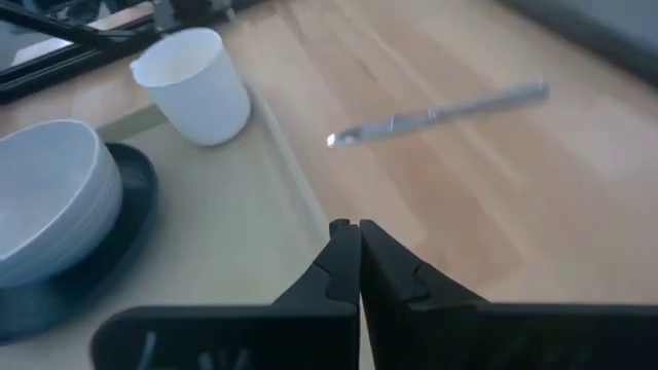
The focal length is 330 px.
Prompt: how far should the hand go to the side and up or down to be in front of the cup seen at column 186, row 62
A rough figure will do.
Response: left by 16cm / up by 5cm

Prompt: State whether the stainless table knife seen at column 515, row 97 appears left or right of the gripper.
Response: right

Prompt: With 50cm more along my pointing direction, would I still be short of the stainless table knife seen at column 515, row 97? Return a boolean.
Response: false

Prompt: In the picture from the camera on the wrist, what's the up/down difference between the stainless table knife seen at column 515, row 97 and the gripper's direction line? A rough figure will do.
Response: up by 2cm

Prompt: Estimate the camera's range to the cup seen at column 186, row 62. A rough figure will do.
Response: 34cm

